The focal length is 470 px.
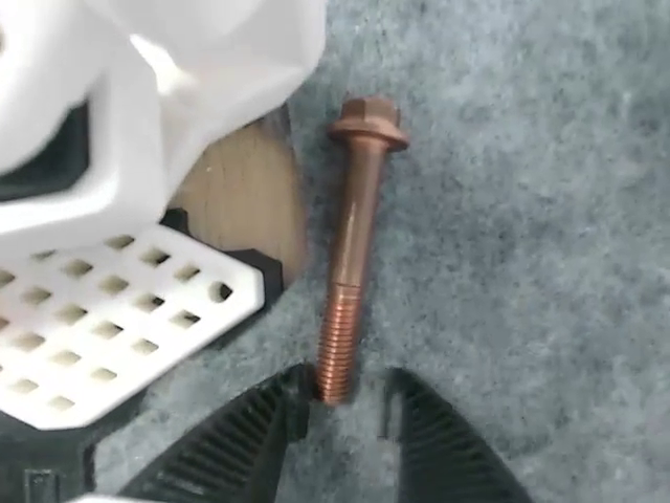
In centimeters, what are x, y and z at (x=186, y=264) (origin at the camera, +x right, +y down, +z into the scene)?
(-3.5, 0.3, 10.5)

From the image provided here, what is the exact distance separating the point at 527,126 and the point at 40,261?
0.403 ft

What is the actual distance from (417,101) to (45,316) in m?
0.103

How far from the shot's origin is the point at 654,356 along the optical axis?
0.132m

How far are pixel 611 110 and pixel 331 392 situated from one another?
107mm

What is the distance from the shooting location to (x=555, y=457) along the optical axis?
0.132m

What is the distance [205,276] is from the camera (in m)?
0.105

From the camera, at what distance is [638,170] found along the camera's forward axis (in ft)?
0.427

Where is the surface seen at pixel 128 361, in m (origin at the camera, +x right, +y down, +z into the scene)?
(-0.048, 0.024, 0.104)

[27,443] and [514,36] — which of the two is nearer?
[27,443]

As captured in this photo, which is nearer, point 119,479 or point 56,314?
point 56,314

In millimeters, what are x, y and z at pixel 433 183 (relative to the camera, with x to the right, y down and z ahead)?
(24, -18, 127)

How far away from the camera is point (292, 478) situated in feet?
0.425

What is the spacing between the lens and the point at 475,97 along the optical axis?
0.127 metres

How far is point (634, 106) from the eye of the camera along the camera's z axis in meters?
0.130

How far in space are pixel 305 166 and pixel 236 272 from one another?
0.037 m

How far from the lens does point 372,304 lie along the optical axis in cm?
12.8

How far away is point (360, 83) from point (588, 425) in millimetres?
113

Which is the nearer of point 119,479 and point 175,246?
point 175,246

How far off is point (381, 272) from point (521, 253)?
0.039m

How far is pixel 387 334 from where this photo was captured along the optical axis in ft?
0.422
